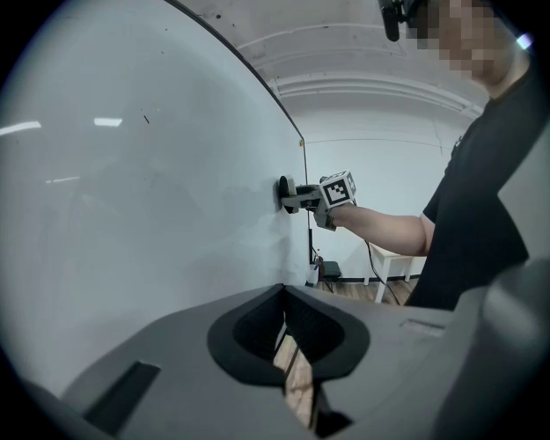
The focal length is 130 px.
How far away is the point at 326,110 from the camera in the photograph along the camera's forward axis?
5.254 ft

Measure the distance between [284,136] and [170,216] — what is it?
48.6 cm

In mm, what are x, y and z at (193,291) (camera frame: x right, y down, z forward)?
(-112, 97, 152)

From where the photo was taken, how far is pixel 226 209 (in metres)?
0.22

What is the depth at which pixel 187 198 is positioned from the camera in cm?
15.3

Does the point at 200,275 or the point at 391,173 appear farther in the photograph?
the point at 391,173

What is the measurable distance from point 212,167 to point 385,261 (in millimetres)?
1668

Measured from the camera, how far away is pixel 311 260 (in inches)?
35.18

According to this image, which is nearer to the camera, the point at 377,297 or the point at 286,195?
the point at 286,195

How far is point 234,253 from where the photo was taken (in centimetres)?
23.3

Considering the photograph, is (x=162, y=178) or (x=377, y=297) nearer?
(x=162, y=178)

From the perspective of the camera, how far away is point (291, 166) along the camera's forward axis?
0.54m

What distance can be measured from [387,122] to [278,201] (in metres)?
2.32

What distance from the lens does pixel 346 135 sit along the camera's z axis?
61.91 inches

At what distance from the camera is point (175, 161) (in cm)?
13.3

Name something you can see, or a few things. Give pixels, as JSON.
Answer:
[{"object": "whiteboard", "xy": [128, 189]}]

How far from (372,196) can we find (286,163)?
1.69 m

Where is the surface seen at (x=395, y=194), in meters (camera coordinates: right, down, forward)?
(1.661, -0.361, 1.431)
